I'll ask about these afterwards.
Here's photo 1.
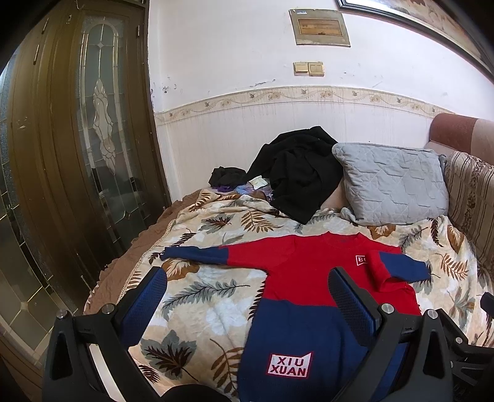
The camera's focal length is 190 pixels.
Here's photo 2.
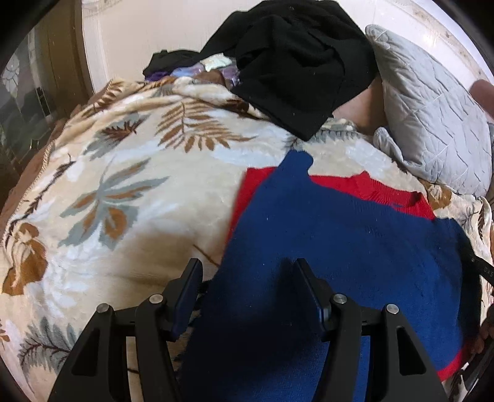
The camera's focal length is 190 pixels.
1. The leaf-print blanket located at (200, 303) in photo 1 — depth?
Approximately 387mm.
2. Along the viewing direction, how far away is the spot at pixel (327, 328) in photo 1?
Around 290mm.
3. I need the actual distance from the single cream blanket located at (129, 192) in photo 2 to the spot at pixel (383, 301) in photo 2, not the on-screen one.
Straight line: 263mm.
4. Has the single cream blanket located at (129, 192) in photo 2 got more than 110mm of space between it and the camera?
yep
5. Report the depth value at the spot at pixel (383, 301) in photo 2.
107mm, roughly.
